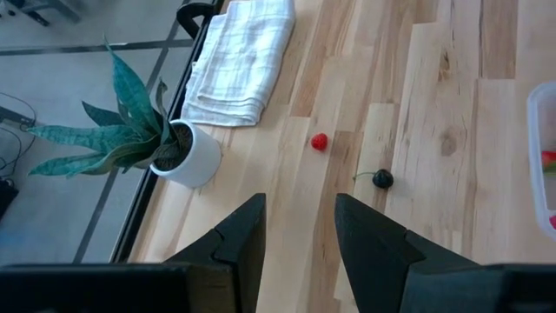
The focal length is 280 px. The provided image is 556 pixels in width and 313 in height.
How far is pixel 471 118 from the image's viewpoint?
366 mm

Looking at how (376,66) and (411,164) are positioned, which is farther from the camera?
(376,66)

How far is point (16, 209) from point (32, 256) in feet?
1.598

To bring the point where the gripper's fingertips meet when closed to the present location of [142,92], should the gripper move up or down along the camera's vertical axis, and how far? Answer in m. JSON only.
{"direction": "up", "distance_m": 0.110}

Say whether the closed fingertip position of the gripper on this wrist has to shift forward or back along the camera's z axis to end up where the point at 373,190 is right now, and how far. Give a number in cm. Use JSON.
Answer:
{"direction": "forward", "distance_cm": 27.2}

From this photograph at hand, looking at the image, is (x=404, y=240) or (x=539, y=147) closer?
(x=404, y=240)

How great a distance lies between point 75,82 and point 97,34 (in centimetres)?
51.1

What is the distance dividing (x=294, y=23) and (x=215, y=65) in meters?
0.173

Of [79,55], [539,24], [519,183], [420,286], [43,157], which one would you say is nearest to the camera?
[420,286]

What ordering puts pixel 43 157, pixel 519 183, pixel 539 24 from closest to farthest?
1. pixel 519 183
2. pixel 539 24
3. pixel 43 157

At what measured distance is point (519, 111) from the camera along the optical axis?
348 mm

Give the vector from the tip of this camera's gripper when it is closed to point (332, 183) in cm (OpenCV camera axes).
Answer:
(6.5, 1.6, 29.8)

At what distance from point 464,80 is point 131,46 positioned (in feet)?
8.319

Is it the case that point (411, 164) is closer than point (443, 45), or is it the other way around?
point (411, 164)

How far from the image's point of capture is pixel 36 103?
2.521 metres

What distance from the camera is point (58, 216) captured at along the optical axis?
192.6 cm

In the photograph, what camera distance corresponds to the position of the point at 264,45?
51.1 centimetres

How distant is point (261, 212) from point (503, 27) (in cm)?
48.5

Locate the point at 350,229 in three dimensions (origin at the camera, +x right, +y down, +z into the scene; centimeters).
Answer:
(2.2, 2.2, 8.9)

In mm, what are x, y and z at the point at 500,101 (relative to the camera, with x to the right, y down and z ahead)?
(286, -75, 360)

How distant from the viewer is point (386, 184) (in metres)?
0.366

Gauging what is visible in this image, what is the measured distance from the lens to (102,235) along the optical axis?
5.632 ft

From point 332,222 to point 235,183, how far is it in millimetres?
172

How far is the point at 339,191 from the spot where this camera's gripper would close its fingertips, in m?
0.300

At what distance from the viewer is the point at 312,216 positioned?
402mm

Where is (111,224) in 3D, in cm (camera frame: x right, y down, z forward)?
(-103.7, 40.4, 171.9)

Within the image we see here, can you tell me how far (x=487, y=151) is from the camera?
0.347 metres
